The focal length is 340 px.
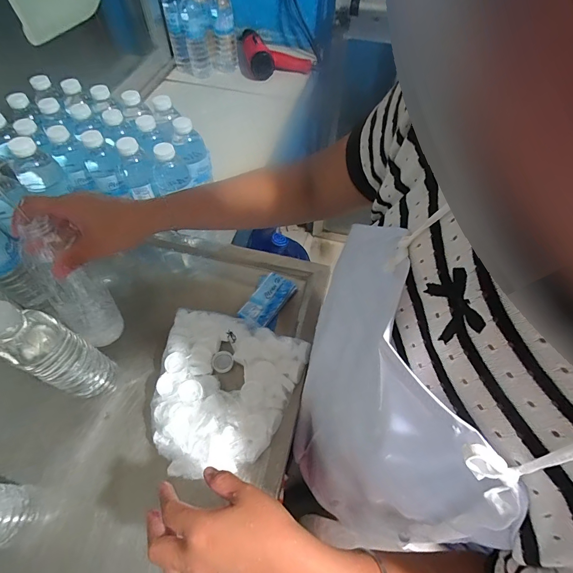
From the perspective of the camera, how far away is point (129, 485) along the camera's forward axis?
1.415 ft

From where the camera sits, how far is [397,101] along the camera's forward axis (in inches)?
11.23

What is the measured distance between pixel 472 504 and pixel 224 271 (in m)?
0.487

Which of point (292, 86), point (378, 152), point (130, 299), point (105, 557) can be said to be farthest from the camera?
point (292, 86)

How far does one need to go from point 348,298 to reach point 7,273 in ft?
1.564

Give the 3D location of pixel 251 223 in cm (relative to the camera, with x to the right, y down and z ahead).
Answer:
(-4.6, -8.4, 44.5)

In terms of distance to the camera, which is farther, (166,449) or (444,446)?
(166,449)

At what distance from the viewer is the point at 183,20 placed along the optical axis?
920mm

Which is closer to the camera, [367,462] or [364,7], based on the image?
[367,462]

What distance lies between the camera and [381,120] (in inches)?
12.03

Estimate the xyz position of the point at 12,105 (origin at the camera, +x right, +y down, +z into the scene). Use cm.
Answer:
(-48.1, -31.7, 59.1)

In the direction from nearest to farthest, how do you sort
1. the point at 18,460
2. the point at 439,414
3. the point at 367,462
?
the point at 439,414, the point at 367,462, the point at 18,460

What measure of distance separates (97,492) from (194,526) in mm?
245

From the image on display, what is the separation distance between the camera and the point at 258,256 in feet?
2.009

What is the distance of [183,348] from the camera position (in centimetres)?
48.3

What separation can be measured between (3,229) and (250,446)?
0.462m

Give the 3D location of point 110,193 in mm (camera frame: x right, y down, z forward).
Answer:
(-310, -164, 594)

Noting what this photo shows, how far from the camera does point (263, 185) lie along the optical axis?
1.394 ft

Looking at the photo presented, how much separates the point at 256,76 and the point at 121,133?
545 millimetres

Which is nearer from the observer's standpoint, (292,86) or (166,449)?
(166,449)

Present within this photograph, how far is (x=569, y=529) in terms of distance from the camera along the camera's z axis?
0.163 metres

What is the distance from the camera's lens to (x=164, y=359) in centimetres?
48.2

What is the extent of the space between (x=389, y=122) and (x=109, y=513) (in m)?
0.534
